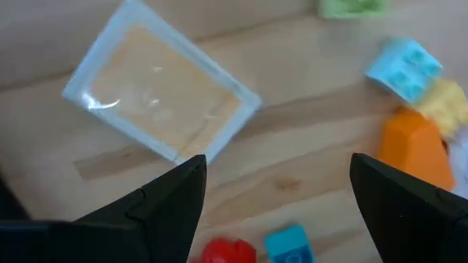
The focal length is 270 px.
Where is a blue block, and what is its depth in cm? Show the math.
Position in the image: (288, 245)
Edge pixels: (265, 243), (309, 243)
Size in the image = 309 - 265 = 44 px
Real size: about 3.5 cm
Distance = focal length * real size / size in the image = 270 * 3.5 / 44 = 21.5 cm
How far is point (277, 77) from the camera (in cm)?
17.8
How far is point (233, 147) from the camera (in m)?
0.19
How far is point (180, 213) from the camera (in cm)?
7.8
